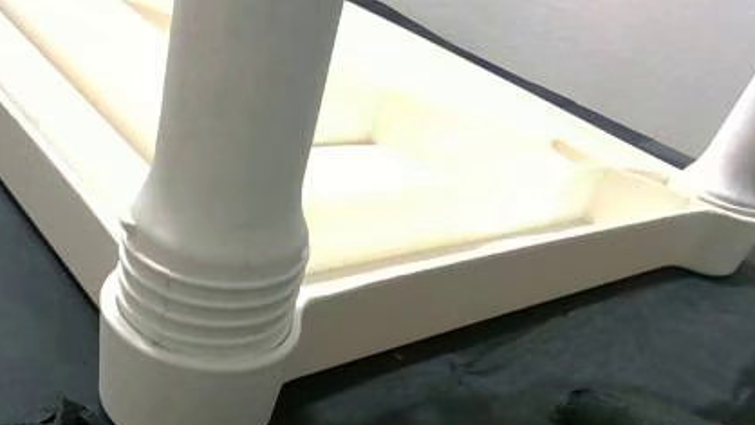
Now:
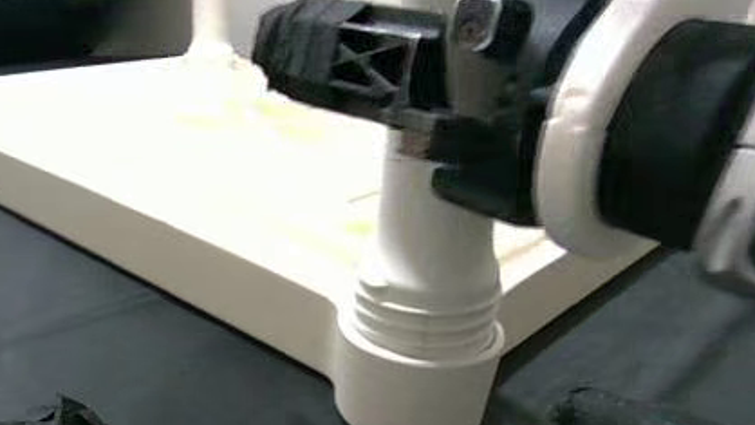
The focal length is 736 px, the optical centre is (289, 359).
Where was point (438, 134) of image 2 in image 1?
moved
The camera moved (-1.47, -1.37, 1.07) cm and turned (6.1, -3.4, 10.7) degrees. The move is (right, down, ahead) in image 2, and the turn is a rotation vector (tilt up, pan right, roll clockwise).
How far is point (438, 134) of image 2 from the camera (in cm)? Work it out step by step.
Match in image 1: it moved, so can't triangulate
Depth ≈ 16.3 cm
